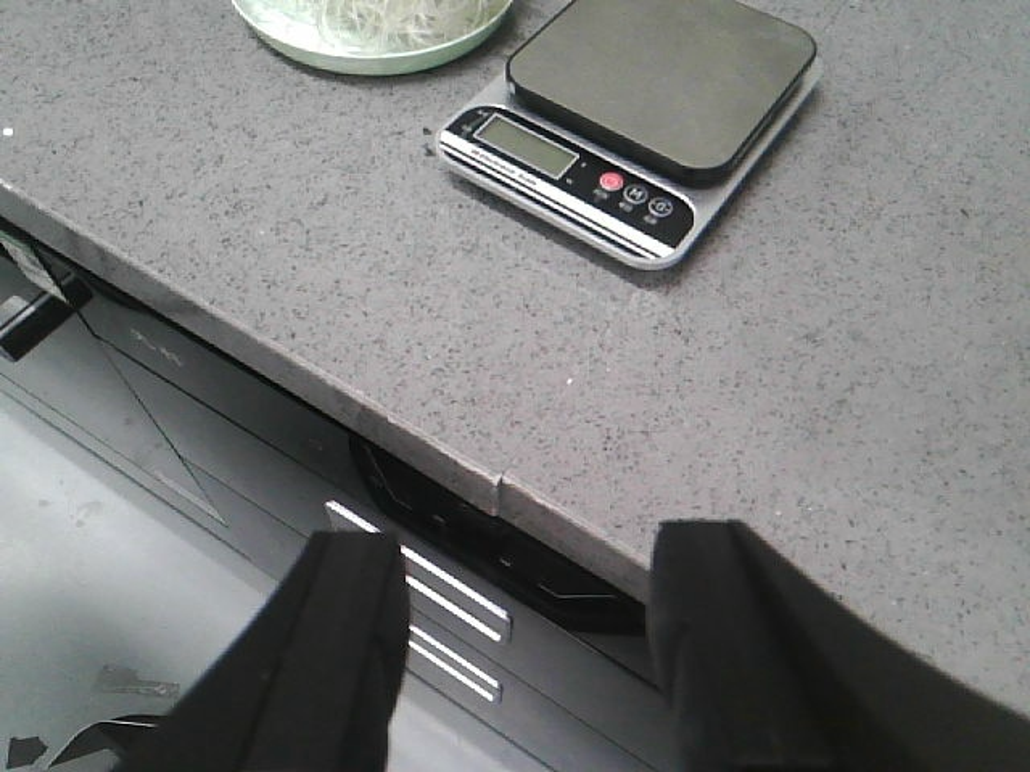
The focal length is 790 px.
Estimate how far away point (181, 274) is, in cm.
38.9
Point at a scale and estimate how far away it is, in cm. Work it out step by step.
Pixel: (623, 124)
Edges: (540, 31), (738, 185)
Size in pixels = √((738 - 540)² + (185 - 31)²) = 251 px
Physical size ≈ 14.2 cm
Depth = focal length × physical size / size in pixels = 790 × 14.2 / 251 = 44.7 cm
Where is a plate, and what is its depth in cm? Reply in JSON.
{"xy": [295, 39], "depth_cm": 47.1}
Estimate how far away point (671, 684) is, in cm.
9.7
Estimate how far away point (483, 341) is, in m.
0.38
